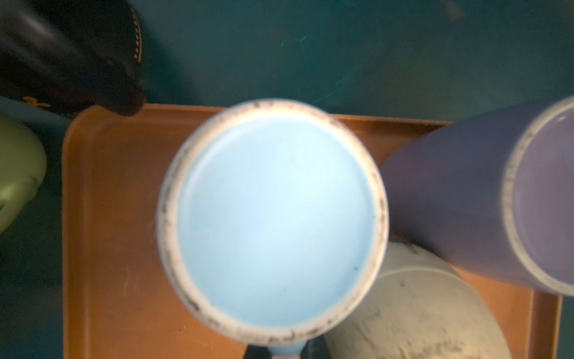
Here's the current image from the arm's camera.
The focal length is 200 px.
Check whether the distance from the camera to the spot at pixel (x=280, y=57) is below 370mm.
yes
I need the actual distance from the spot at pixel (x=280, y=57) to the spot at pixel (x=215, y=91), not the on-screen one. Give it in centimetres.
5.6cm
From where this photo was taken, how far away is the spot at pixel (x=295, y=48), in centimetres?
15.5cm
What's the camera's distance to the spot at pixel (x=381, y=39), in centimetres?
15.8cm
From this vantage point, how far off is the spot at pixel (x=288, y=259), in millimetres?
56mm
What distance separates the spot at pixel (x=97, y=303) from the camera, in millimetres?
154mm
